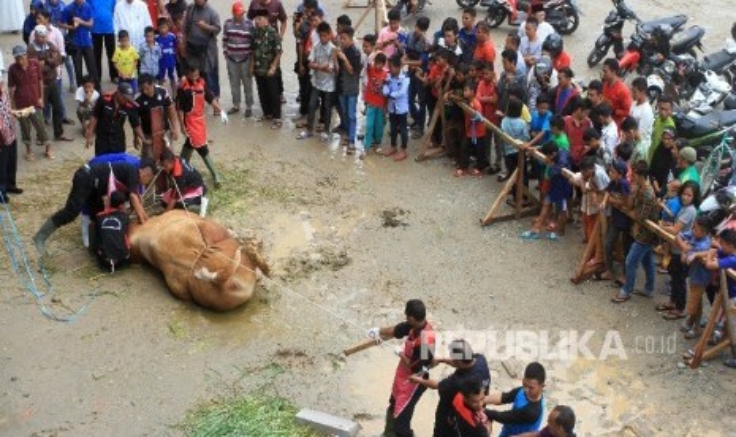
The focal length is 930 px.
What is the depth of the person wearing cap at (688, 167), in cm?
910.9
